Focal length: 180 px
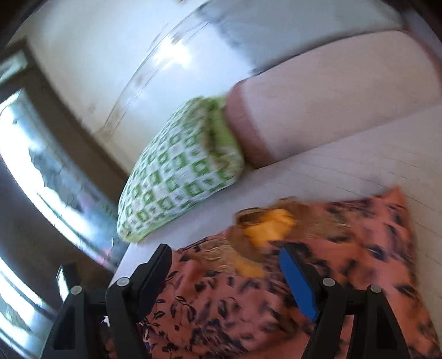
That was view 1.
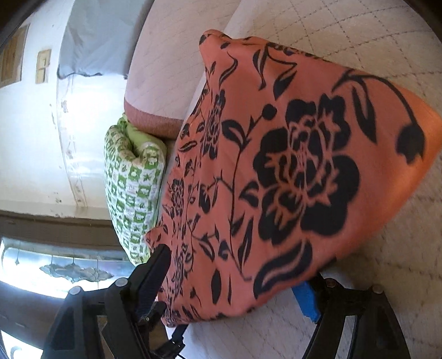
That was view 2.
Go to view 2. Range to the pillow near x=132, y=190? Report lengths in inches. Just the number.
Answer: 20
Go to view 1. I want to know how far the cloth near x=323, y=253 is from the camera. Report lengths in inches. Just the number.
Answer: 7
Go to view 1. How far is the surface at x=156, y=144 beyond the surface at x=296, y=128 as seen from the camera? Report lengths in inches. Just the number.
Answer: 4
